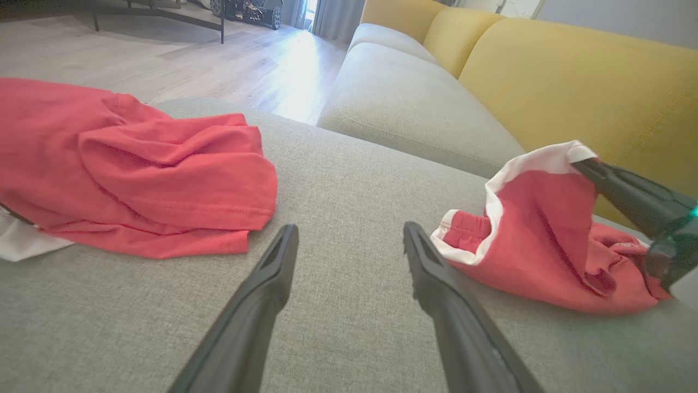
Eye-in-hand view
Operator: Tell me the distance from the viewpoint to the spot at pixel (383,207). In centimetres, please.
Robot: That's 27.3 centimetres.
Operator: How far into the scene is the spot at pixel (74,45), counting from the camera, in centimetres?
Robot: 122.6 centimetres from the camera.
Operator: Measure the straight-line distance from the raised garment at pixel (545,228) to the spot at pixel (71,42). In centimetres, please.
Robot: About 204.7 centimetres.
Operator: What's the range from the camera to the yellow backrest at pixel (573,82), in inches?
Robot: The yellow backrest at pixel (573,82) sits about 26.5 inches away.
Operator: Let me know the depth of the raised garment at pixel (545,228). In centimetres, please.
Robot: Roughly 23.3 centimetres from the viewpoint.
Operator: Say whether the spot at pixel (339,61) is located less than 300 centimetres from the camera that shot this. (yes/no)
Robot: Yes.
